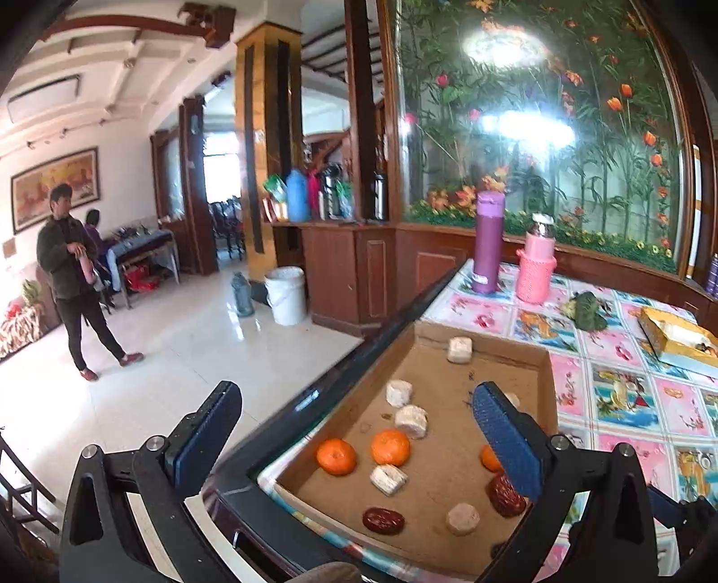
Of the pair the surface at (146, 276) and the surface at (376, 368), the one farther out is the surface at (146, 276).
The surface at (503, 300) sits 21.3 in from the camera.
The surface at (510, 143) sits 42.8 in from the camera.
From the viewpoint of this photo, the surface at (210, 246) is 131.3 in away.
Relative to the camera, the surface at (177, 191) sits at a depth of 134.1 in.
Along the camera's viewing axis, the surface at (345, 454) is 8.3 in out.
As the crow flies, the surface at (503, 300) to the surface at (210, 246) is 146.1 in.
